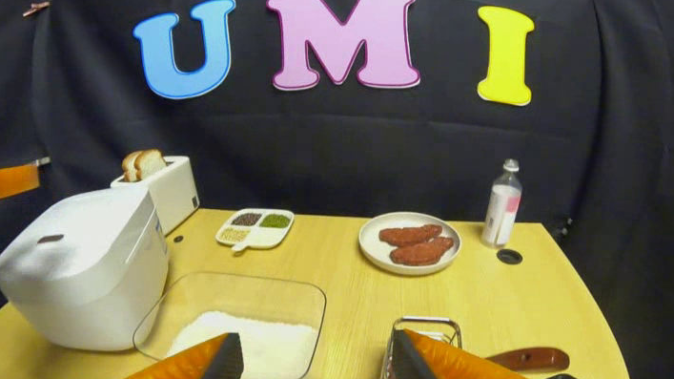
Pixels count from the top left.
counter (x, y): (540, 303)
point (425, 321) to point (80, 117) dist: 103 centimeters.
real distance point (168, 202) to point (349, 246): 43 centimeters.
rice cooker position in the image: (77, 267)
